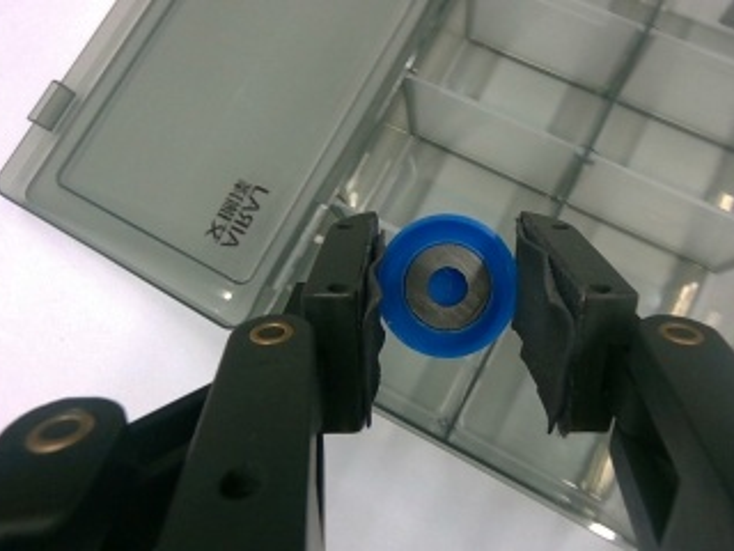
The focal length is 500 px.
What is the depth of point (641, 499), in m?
0.07
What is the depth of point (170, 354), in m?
0.19
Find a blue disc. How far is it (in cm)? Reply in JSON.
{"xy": [450, 230], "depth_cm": 9.4}
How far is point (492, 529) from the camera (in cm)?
17.4
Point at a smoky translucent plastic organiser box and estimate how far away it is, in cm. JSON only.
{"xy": [643, 120], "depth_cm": 19.9}
